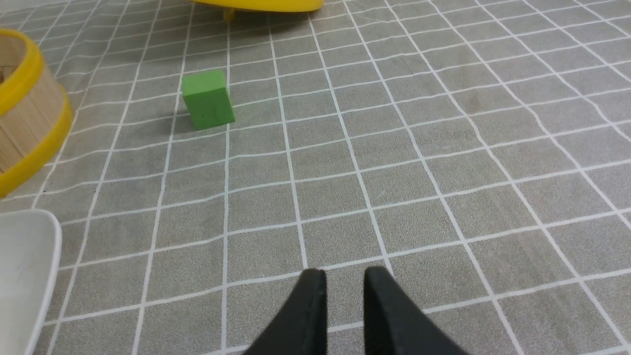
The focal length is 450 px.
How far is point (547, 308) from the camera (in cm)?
23.5
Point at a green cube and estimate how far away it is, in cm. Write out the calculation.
Location: (208, 105)
Edge pixels: (200, 72), (213, 127)
Span in the image = √((213 − 200)² + (127 − 72)²) = 57 px
Real span ≈ 5.0 cm
Depth = focal length × real span / span in the image = 450 × 5.0 / 57 = 39.5 cm
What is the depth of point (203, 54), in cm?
51.0
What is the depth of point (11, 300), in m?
0.269
